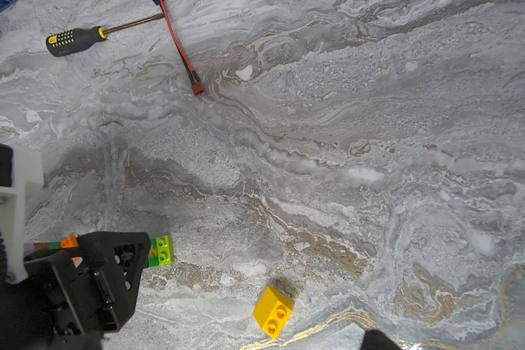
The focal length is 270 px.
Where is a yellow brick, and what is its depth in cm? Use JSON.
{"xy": [273, 312], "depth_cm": 26.0}
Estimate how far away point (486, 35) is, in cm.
26.0
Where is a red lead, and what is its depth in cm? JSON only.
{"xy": [180, 45], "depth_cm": 36.7}
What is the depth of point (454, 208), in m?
0.252
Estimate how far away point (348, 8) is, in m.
0.305
